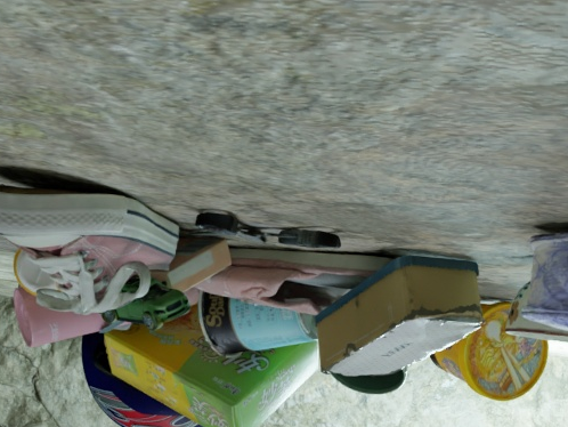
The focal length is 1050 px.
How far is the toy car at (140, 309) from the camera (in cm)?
88.9
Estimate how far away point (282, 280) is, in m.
0.991
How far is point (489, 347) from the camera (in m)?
1.226
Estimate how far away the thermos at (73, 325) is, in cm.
114.7
